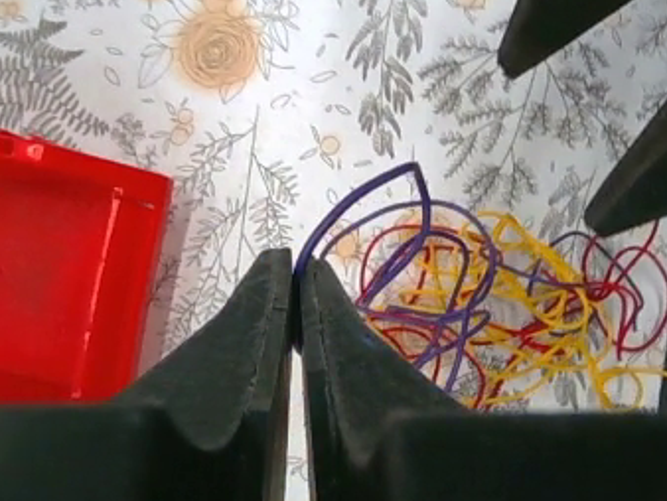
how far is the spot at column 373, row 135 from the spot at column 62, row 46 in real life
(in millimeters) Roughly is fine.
172 millimetres.
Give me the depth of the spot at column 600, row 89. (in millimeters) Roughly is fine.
365 millimetres.
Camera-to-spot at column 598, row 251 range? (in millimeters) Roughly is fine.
362 millimetres.
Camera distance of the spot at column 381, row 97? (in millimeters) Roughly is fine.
376 millimetres.
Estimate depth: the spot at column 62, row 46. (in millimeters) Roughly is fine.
395 millimetres.
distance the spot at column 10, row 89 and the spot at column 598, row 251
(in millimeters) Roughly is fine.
307 millimetres.
